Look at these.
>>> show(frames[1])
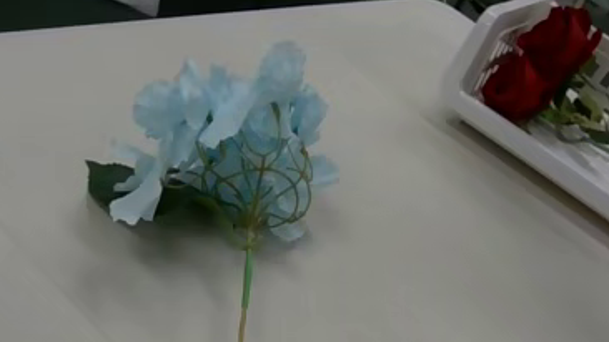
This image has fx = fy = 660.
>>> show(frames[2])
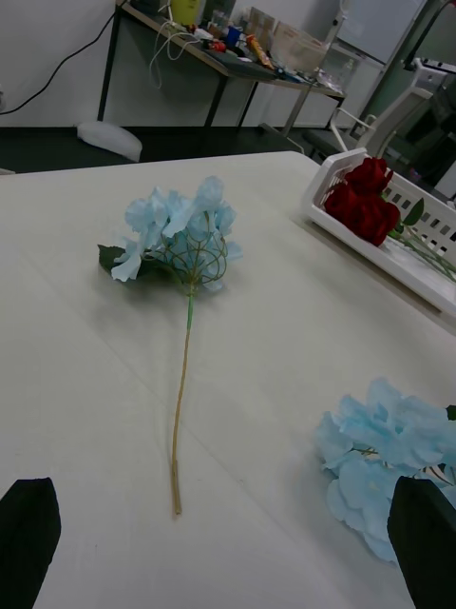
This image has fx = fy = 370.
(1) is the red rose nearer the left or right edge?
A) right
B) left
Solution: A)
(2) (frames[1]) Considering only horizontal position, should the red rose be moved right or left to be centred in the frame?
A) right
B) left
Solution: B)
